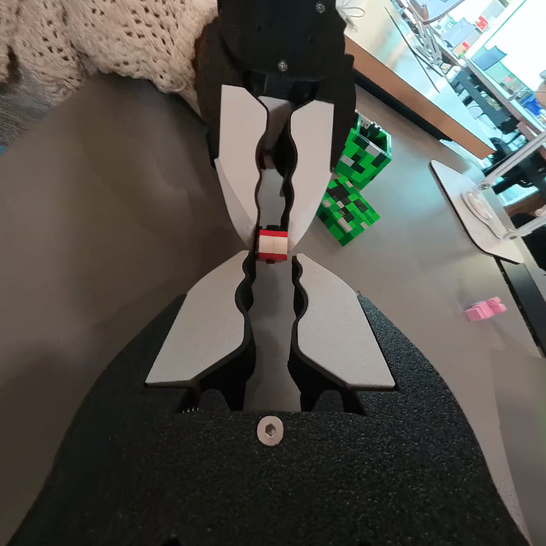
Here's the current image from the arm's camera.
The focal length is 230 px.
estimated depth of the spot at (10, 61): 20.8 cm
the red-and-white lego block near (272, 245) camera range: 12.7 cm
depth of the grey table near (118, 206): 15.5 cm
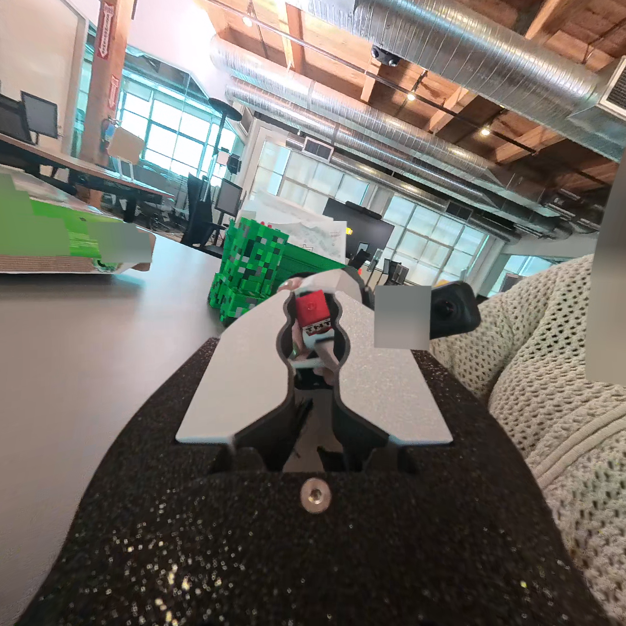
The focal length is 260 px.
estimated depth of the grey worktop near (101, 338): 23.9 cm
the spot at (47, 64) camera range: 330.4 cm
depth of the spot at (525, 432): 22.2 cm
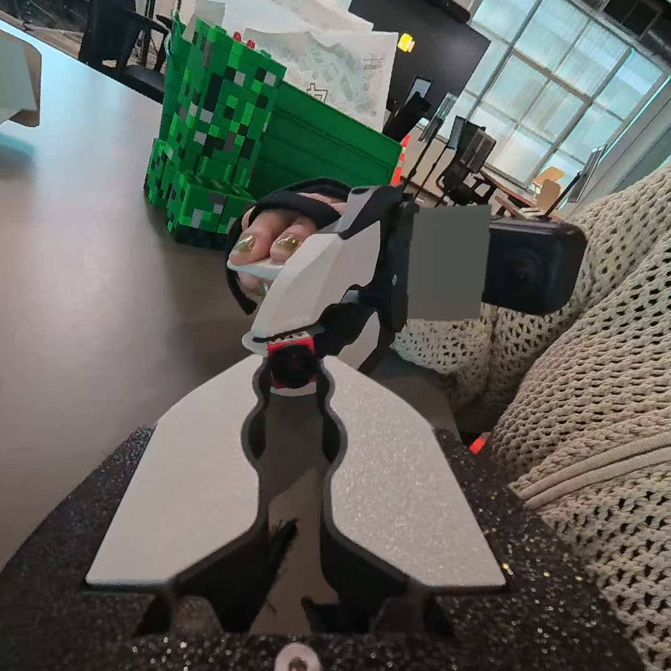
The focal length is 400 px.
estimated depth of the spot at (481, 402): 43.4 cm
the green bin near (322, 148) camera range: 52.1 cm
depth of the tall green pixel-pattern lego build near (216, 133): 34.7 cm
